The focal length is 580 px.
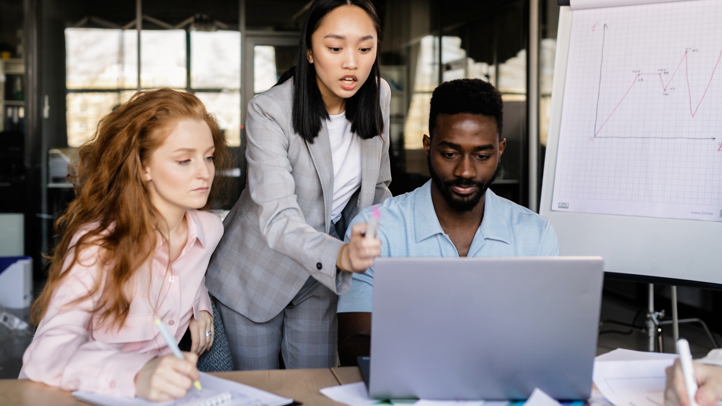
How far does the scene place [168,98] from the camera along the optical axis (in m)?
1.40

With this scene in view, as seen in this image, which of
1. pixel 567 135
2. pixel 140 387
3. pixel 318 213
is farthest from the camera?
pixel 567 135

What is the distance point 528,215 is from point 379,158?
47 centimetres

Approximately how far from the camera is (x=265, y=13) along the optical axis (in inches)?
203

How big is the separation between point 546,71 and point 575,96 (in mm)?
2595

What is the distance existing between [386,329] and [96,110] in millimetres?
4828

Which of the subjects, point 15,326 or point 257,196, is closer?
point 257,196

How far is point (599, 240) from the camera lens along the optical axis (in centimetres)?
188

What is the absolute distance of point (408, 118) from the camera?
521 cm

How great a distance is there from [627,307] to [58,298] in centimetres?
419

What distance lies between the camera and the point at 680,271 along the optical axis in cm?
179

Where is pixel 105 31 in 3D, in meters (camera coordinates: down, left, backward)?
(-1.45, 2.17, -4.94)

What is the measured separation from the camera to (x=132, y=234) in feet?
4.21

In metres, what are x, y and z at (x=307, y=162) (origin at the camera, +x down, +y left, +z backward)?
(-0.11, 0.14, -1.56)

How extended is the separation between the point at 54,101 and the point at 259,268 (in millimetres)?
4070

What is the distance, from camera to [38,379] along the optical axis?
1078 millimetres

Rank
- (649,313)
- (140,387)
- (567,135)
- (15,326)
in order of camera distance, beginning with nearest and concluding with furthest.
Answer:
(140,387) < (567,135) < (649,313) < (15,326)

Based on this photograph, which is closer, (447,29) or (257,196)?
(257,196)

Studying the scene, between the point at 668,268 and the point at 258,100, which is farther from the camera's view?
the point at 668,268

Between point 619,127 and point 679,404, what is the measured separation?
1.13 metres

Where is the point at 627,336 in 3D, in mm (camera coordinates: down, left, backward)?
(860, -1714, -3748)

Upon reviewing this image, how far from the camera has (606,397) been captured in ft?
3.29

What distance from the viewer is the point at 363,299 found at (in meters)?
1.46
